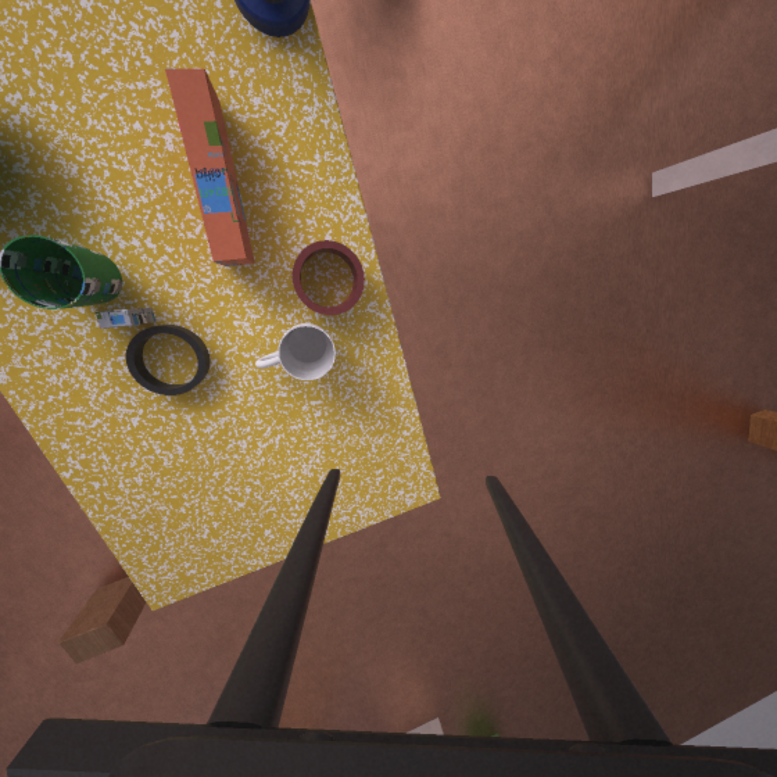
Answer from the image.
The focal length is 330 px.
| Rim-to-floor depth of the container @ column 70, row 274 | 8.2 centimeters |
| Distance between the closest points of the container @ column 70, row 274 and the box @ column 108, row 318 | 1.3 centimeters |
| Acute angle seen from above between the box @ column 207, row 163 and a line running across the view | 83° |
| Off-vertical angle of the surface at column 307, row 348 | 90° |
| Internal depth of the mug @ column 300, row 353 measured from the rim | 8.2 centimeters |
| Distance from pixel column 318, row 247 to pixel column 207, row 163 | 14.3 centimeters |
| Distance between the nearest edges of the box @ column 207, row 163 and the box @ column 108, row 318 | 11.2 centimeters |
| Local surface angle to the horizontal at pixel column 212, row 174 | 0° |
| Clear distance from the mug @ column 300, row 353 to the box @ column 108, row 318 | 14.0 centimeters |
